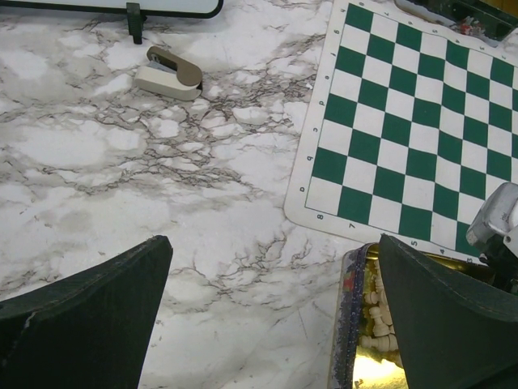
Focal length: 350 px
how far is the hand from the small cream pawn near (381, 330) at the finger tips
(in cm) The fingertips are 23.8 centimeters from the small cream pawn near (381, 330).
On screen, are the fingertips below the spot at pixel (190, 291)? No.
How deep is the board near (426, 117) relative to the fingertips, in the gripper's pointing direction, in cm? I'd say 28.2 centimeters.
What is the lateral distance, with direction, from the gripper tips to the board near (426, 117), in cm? Close to 18.3 centimeters to the right.
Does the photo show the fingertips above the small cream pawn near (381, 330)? Yes.
